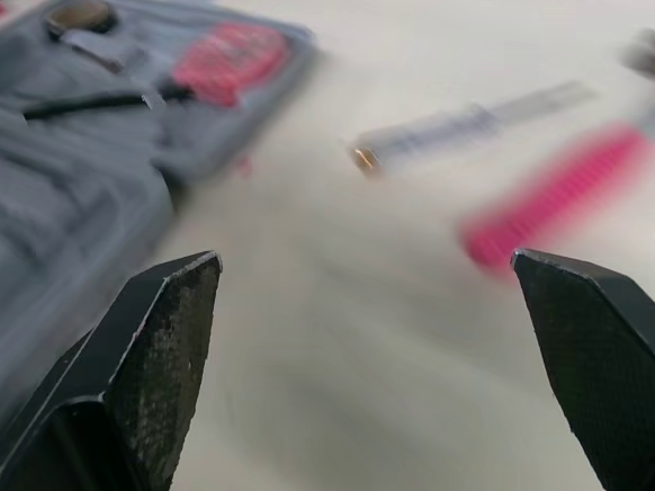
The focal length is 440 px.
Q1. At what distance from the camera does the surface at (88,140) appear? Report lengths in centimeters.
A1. About 20.3 centimeters.

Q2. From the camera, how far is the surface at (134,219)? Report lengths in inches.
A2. The surface at (134,219) sits about 6.7 inches away.

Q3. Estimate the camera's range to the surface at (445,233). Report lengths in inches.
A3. Roughly 6.5 inches from the viewpoint.

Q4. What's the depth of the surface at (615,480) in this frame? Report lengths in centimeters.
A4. Looks like 6.7 centimeters.

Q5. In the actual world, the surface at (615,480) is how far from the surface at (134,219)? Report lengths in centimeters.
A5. My estimate is 16.5 centimeters.

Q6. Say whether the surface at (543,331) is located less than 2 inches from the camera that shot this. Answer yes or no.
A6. No.

